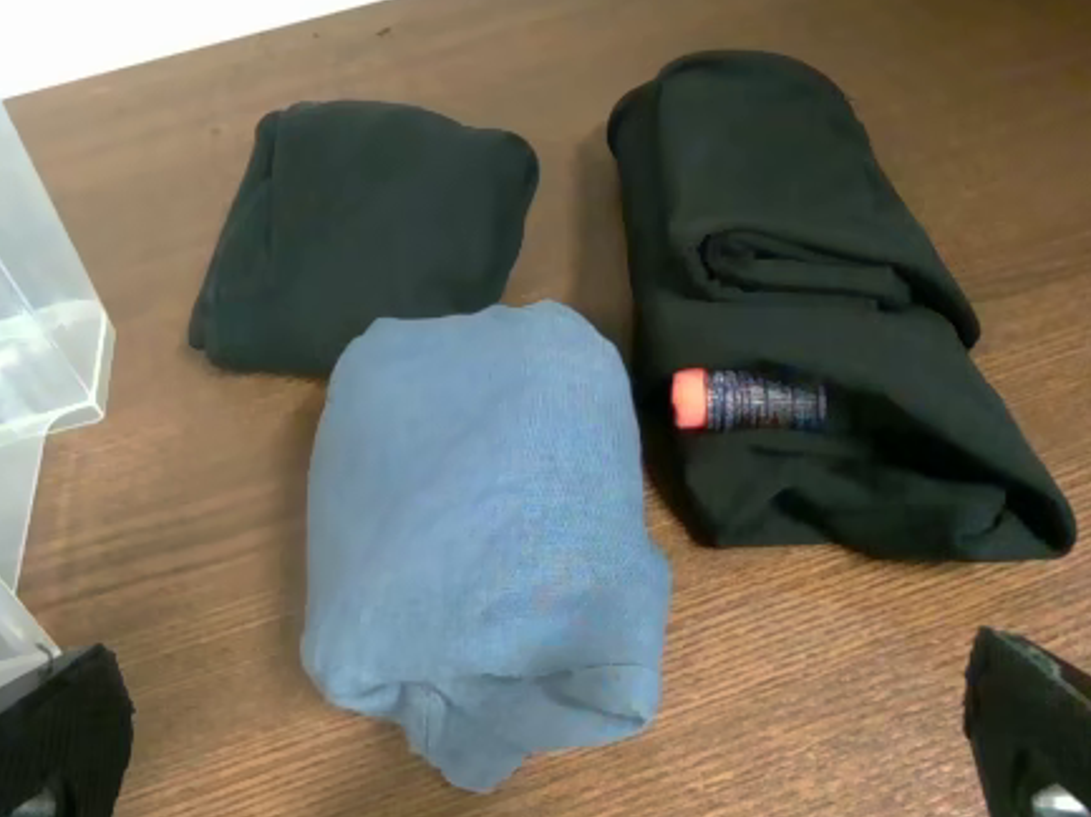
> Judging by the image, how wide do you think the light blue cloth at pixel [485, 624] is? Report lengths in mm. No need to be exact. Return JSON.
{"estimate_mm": 88}
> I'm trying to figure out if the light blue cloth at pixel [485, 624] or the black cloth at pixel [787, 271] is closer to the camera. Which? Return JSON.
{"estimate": "light blue cloth"}
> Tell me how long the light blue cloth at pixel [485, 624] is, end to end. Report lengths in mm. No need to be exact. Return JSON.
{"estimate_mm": 125}
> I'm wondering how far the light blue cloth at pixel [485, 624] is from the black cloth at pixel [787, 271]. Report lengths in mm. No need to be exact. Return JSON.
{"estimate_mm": 151}
